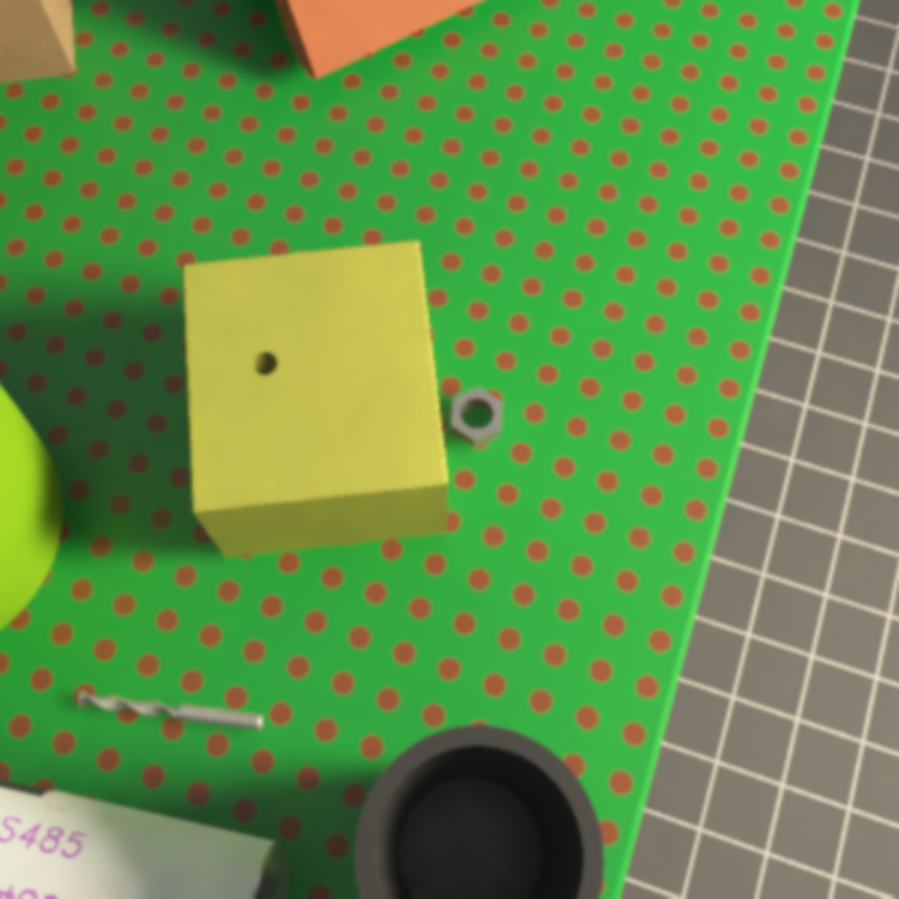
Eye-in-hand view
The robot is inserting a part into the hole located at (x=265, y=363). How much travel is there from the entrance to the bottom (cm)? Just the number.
1.1

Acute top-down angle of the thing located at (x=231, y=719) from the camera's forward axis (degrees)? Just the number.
85

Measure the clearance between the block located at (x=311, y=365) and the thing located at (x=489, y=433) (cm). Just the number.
0.5

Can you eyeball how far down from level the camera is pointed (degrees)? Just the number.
72

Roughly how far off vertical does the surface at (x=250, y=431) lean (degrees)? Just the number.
90

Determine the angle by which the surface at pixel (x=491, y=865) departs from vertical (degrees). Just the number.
90

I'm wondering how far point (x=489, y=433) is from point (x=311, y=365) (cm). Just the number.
7.2

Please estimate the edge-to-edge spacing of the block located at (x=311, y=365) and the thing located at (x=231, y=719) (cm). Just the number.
4.7

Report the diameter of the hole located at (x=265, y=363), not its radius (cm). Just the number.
0.7

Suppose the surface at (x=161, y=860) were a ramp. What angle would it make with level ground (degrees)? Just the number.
39

